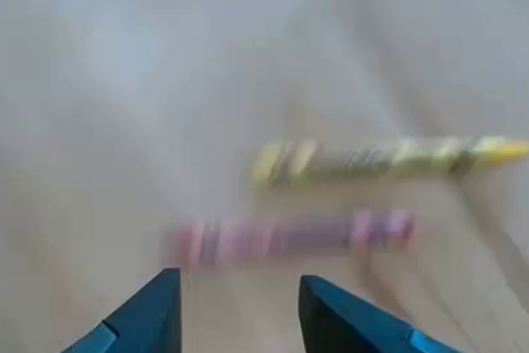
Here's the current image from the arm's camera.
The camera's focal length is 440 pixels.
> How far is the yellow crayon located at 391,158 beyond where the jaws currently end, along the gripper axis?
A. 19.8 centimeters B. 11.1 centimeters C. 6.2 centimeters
C.
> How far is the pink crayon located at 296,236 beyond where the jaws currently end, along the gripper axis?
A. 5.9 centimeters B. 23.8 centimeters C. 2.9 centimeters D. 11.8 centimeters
A.
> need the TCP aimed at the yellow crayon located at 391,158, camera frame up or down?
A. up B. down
A.
